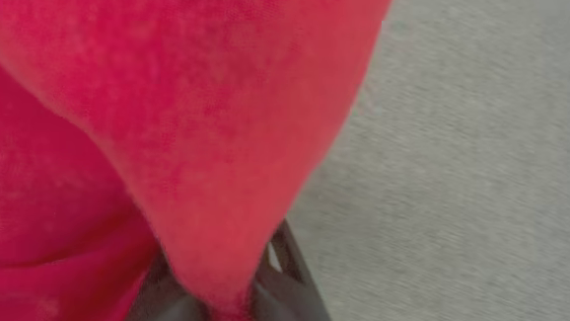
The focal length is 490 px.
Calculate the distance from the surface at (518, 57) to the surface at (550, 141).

4.4 cm

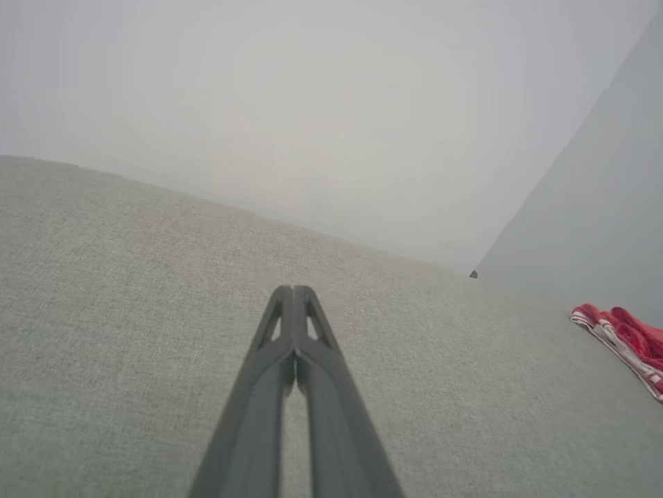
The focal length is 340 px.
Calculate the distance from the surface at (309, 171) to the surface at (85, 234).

43.4 cm

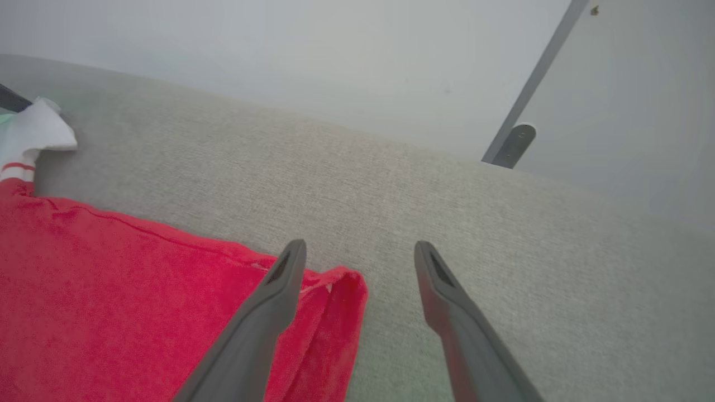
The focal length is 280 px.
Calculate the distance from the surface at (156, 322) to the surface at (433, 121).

46.2 cm

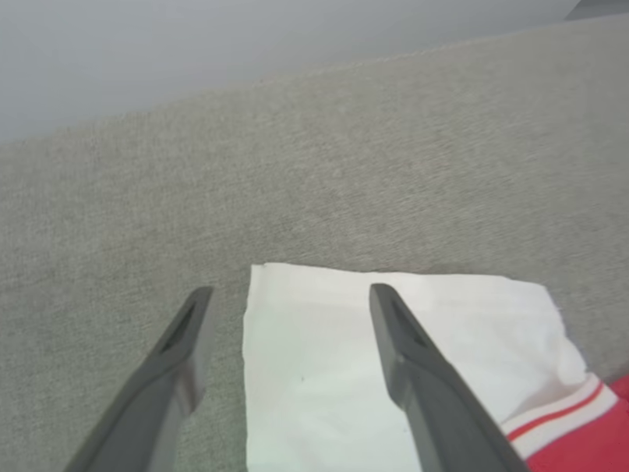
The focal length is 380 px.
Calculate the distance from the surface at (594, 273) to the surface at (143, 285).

23.7 cm

